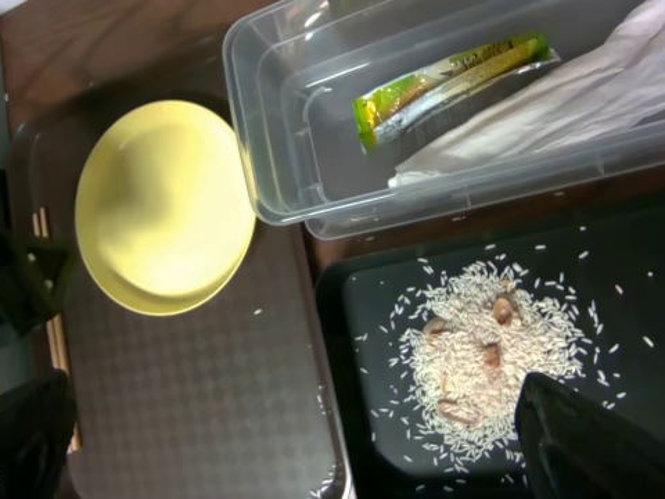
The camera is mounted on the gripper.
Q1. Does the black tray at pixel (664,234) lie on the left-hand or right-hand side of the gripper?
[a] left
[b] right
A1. [b] right

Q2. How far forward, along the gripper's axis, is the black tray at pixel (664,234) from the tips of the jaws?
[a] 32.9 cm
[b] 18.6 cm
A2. [b] 18.6 cm

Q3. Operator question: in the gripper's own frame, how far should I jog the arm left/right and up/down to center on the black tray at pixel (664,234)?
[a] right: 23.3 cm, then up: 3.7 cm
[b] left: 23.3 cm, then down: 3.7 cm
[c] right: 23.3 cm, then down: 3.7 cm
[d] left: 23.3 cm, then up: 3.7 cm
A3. [c] right: 23.3 cm, then down: 3.7 cm

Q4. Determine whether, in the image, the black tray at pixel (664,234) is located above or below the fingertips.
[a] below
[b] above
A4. [b] above

